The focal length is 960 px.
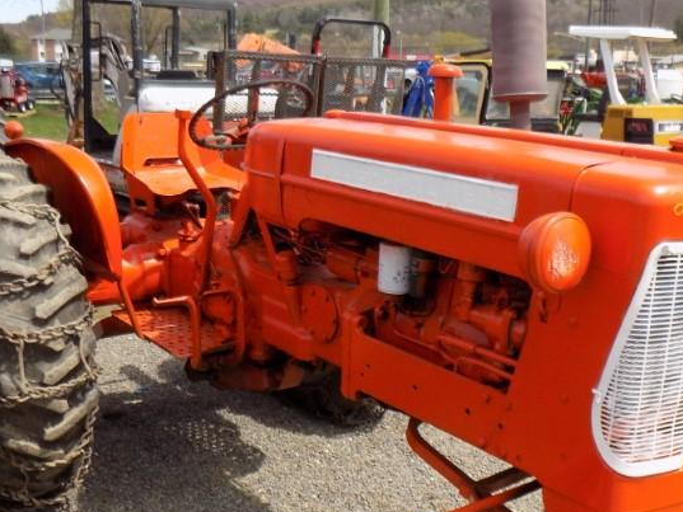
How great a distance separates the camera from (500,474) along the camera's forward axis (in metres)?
2.50

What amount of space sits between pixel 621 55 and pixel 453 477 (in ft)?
146

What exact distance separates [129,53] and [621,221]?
7203 mm

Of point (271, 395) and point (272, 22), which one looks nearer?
point (271, 395)

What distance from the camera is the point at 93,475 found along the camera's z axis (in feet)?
11.5

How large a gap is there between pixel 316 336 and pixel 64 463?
87cm

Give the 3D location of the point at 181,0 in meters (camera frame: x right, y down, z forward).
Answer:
(-1.18, -1.88, 7.27)

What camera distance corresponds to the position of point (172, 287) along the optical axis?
362 cm

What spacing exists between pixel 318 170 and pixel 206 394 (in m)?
1.95

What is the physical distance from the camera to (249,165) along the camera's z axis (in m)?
3.02

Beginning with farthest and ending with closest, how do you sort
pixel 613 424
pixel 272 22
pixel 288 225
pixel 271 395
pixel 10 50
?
pixel 272 22 > pixel 10 50 > pixel 271 395 > pixel 288 225 > pixel 613 424

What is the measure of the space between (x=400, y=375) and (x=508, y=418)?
393 mm

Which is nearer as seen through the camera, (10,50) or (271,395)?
(271,395)

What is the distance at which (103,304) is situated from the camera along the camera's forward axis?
12.3 ft

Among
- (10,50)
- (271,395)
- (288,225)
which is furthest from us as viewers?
(10,50)

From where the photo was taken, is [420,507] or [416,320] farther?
[420,507]

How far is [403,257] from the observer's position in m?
2.43

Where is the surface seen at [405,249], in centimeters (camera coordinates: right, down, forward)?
(16, -1, 244)

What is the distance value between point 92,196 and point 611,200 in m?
2.02

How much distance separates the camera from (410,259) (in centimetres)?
244

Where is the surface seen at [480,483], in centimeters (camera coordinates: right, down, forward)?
(36, 60, 248)

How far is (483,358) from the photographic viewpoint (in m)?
2.27

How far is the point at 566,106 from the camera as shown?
15520 mm
